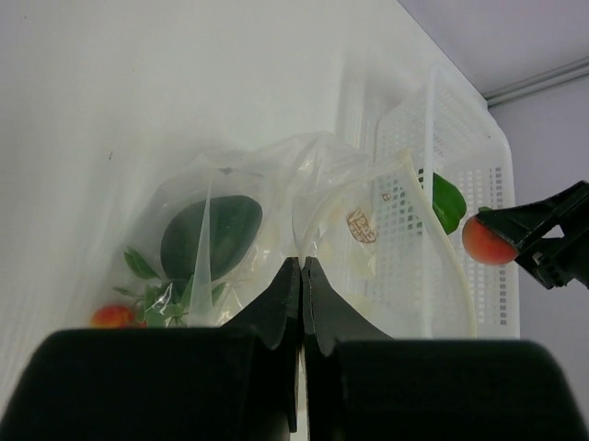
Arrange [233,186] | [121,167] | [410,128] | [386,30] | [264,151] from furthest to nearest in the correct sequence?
[386,30]
[410,128]
[264,151]
[233,186]
[121,167]

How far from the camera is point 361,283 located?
0.44 meters

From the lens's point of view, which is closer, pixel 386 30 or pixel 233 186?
pixel 233 186

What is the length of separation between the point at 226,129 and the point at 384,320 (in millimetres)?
270

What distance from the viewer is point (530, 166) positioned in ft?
2.56

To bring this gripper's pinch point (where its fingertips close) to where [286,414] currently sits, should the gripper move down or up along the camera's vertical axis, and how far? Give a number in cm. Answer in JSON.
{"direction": "down", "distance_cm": 1.9}

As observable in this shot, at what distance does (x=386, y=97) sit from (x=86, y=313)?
475 mm

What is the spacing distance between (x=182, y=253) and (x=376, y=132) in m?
0.33

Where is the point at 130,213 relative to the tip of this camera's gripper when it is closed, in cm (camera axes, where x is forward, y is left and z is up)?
(12.0, 12.8, 2.5)

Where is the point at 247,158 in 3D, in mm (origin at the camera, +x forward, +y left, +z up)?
(350, 51, 61)

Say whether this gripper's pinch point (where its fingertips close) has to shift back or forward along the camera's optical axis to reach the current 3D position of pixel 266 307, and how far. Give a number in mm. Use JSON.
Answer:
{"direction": "back", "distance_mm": 57}

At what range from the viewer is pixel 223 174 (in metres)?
0.33

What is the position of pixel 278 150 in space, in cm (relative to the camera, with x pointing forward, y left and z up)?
(38.1, 2.2, 7.5)

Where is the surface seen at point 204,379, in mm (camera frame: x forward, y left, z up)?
(32, 8, -14)

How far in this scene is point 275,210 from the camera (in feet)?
1.27

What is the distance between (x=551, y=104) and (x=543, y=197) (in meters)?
0.21

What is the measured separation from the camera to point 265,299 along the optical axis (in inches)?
3.83

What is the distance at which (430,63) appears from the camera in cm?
66.3

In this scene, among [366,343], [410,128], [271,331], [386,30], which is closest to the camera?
[366,343]

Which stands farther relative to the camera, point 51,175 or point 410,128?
point 410,128

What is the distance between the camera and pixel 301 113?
0.41 meters

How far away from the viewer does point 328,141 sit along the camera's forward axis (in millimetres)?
439

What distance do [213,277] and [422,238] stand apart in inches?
8.98

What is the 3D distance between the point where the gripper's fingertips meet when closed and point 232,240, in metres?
0.18

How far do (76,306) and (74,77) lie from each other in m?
0.16

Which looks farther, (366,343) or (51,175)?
(51,175)

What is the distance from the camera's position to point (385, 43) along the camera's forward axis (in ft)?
1.84
